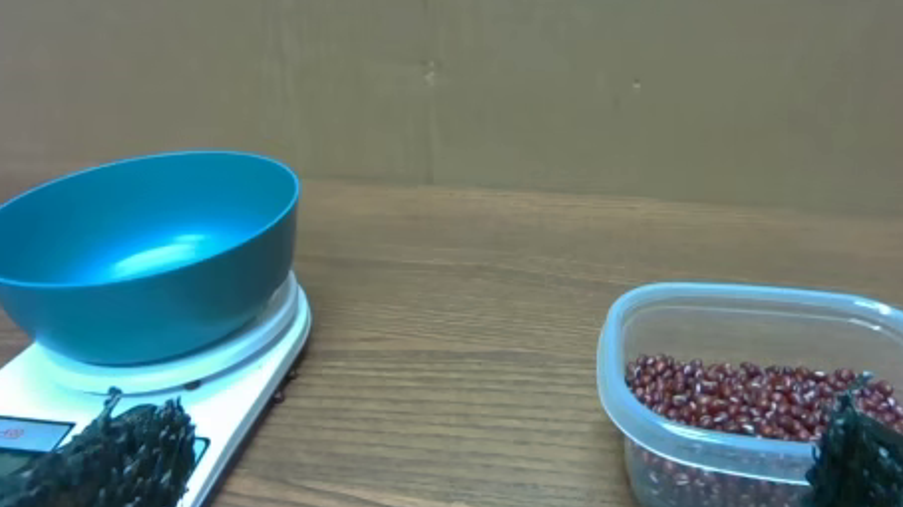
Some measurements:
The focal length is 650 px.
Q1. Stitching this image onto the left end of a panorama, would the white scale at (32,404) sit nearer the stitch line than the far edge?
A1. no

Q2. If the image were rotated 180 degrees, which side would the blue bowl at (126,297) be on, left or right?
A2. right

